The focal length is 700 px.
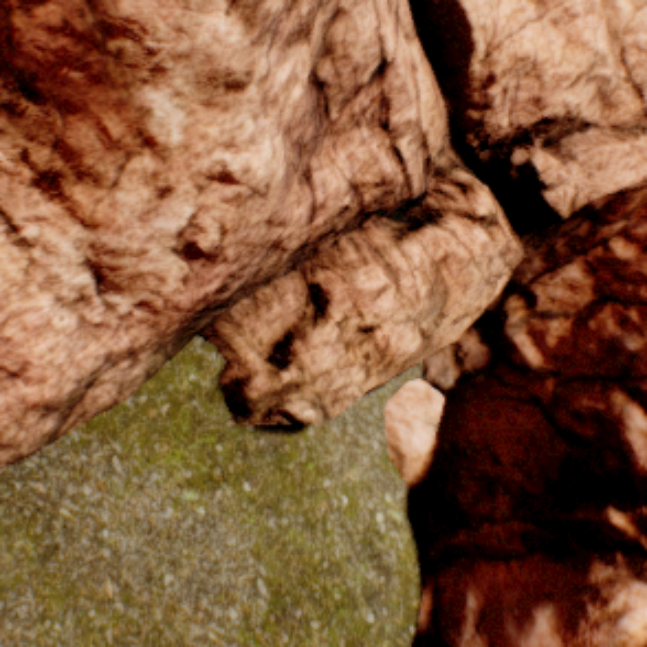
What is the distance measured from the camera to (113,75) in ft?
13.9

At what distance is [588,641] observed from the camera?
18.5 ft

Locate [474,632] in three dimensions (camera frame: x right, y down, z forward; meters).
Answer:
(1.28, 2.56, 6.20)

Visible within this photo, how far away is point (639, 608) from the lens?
220 inches

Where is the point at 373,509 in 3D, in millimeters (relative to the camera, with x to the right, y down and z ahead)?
(457, 1637, 6559)

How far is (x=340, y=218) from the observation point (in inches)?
240

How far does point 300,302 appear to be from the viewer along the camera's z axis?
6252mm

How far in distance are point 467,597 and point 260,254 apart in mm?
3448

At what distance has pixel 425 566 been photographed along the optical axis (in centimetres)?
665

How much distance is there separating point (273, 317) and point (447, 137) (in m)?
2.37

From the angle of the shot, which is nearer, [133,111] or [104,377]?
[133,111]

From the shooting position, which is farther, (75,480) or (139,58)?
(75,480)

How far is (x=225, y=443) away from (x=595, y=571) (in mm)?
3148

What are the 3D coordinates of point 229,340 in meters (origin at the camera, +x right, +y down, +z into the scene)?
(-0.81, 0.11, 6.26)

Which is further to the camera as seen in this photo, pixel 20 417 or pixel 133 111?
pixel 20 417

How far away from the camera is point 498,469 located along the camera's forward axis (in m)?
6.40

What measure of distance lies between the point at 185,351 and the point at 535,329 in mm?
3164

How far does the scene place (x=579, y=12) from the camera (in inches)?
237

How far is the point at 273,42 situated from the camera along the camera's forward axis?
442cm

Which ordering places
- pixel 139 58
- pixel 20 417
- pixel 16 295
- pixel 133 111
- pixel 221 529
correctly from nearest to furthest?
pixel 139 58, pixel 133 111, pixel 16 295, pixel 20 417, pixel 221 529

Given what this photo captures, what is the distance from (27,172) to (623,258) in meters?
4.96

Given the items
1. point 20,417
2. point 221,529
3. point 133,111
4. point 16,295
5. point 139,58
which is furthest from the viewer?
point 221,529

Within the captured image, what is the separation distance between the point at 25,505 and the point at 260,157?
3.63 metres
